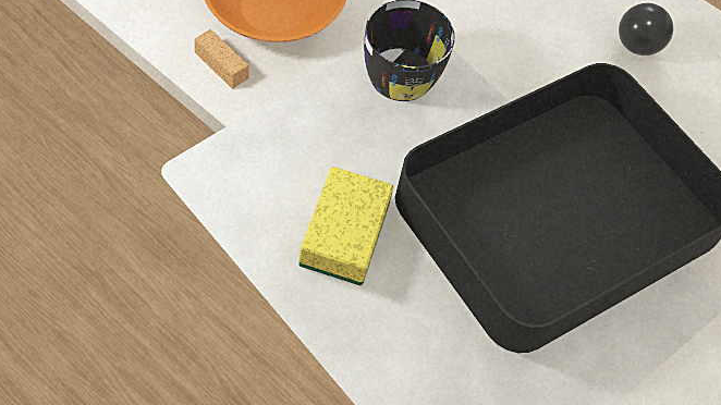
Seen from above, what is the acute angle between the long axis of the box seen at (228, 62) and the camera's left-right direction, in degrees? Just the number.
46
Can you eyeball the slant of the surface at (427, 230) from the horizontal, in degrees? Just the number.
90
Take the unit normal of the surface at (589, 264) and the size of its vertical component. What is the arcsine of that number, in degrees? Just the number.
90
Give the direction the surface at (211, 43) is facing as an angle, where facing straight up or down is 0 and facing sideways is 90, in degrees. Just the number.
0
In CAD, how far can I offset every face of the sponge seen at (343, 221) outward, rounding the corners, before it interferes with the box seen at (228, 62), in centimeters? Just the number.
15.1
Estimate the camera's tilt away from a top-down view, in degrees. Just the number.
32
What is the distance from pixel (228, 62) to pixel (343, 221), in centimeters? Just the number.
22.3
